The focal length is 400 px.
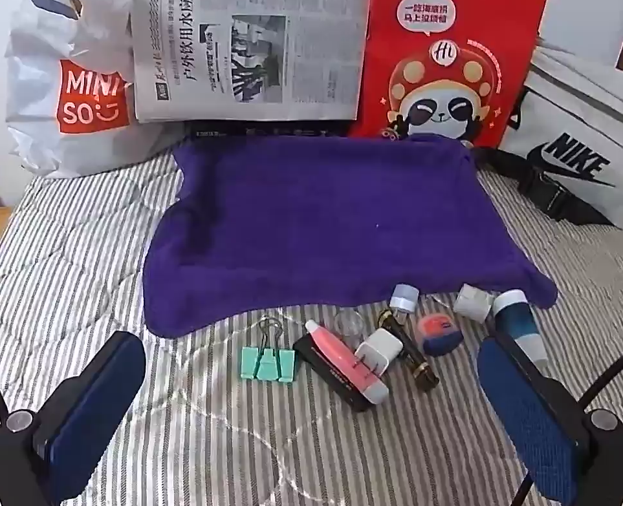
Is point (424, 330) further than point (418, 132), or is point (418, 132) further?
point (418, 132)

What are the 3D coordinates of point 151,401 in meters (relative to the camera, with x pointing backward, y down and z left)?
(-0.279, 0.119, 0.124)

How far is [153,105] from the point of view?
33.9 centimetres

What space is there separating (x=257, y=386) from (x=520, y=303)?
0.242 meters

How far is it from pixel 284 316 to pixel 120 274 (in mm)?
167

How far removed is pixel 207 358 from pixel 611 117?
0.558 meters

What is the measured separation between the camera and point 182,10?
0.358m

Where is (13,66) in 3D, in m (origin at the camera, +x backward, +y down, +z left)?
(-0.319, -0.203, 0.340)

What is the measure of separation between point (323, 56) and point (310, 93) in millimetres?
47

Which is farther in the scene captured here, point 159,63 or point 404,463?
point 159,63

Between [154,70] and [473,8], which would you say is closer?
[154,70]

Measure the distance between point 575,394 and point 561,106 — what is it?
14.51 inches

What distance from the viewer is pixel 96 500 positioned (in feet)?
0.712

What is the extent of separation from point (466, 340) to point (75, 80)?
18.77 inches

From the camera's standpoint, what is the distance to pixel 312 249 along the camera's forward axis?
39.3 cm

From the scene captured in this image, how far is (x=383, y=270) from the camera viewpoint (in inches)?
13.40

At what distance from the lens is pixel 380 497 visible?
9.61 inches

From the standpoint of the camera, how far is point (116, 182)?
0.443m

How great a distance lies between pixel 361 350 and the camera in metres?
0.303

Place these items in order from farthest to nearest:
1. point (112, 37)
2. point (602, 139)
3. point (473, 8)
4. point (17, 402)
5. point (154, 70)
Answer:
point (602, 139) → point (473, 8) → point (154, 70) → point (112, 37) → point (17, 402)

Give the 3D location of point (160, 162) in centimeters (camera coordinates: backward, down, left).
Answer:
(-47.5, -11.4, 19.4)

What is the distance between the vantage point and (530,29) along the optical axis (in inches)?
15.39

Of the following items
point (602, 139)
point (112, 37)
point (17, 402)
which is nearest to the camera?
point (17, 402)
